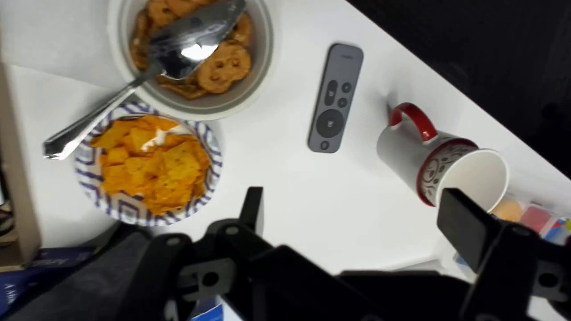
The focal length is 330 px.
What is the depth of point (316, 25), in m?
0.38
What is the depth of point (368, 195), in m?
0.51
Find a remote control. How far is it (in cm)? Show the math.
Position in the image: (344, 63)
Opposite edges: (321, 152), (348, 45)
Size in the image = √((348 - 321)² + (152 - 45)²) = 110 px
Real size ≈ 13.9 cm
Depth = focal length · real size / size in the image = 330 · 13.9 / 110 = 41.7 cm
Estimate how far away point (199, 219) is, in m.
0.44
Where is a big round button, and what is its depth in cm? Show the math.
Position in the image: (330, 119)
Opposite edges: (316, 130), (342, 117)
Size in the image = √((342 - 316)² + (130 - 117)²) = 29 px
Real size ≈ 3.9 cm
Depth = focal length · real size / size in the image = 330 · 3.9 / 29 = 44.4 cm
